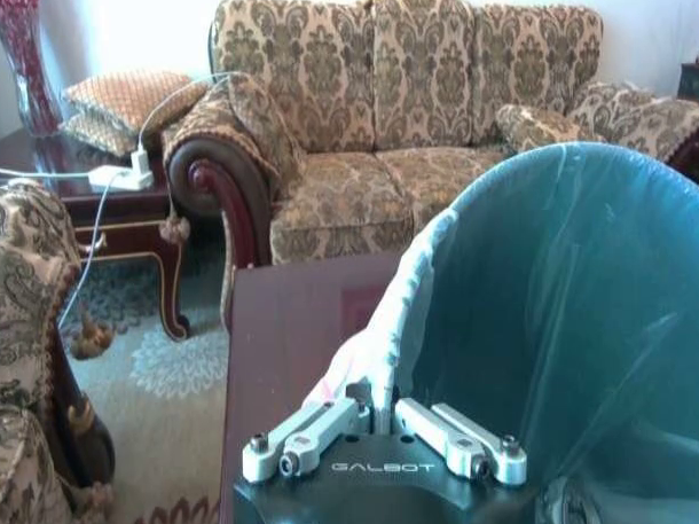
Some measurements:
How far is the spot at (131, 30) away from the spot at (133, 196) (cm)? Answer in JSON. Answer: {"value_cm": 87.5}
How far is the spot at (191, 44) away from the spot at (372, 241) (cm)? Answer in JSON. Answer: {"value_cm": 120.1}
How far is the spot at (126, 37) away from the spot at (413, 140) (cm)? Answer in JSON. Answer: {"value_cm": 137.2}
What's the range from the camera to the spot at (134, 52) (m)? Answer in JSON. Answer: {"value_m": 1.729}
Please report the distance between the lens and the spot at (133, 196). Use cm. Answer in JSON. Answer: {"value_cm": 119.1}
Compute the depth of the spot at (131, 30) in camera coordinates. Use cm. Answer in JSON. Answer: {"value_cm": 170.5}
